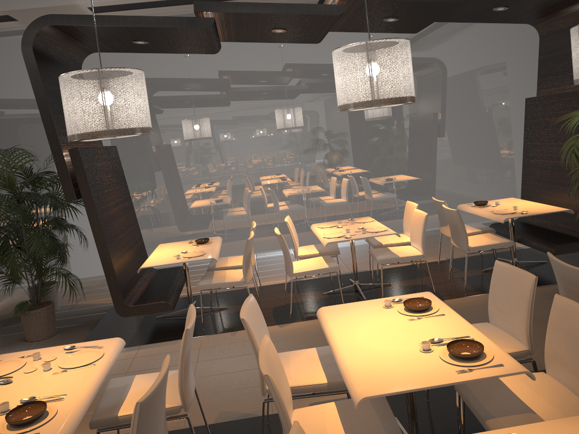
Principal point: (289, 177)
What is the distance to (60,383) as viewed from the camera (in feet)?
8.37

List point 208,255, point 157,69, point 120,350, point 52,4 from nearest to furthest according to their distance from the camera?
1. point 120,350
2. point 208,255
3. point 52,4
4. point 157,69

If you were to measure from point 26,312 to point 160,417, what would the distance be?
3.70 meters

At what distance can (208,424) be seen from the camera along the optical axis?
11.0 feet

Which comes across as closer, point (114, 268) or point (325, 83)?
point (114, 268)

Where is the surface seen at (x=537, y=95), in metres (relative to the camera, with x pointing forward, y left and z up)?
(6.47, -3.21, 1.07)

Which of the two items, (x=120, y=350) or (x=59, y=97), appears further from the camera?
(x=59, y=97)

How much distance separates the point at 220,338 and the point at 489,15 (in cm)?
478

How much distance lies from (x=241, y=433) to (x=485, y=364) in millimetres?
1710

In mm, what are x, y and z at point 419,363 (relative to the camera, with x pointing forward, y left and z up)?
(2319, -605, -863)

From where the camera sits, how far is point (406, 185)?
317 inches

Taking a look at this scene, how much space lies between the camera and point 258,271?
7.07 meters

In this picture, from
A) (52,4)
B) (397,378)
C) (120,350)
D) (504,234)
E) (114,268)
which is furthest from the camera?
(52,4)

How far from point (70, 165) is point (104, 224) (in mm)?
638

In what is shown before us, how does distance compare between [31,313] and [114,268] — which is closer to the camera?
[114,268]

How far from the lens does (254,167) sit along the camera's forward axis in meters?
7.81

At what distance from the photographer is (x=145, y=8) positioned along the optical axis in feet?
23.7

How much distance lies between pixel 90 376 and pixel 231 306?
10.4ft

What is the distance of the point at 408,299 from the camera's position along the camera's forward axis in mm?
3063

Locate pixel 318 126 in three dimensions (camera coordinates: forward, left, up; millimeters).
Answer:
(7852, -449, 808)

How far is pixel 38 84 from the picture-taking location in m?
4.59

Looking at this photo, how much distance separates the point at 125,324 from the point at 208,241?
1.27m

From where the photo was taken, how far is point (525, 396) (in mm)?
2406
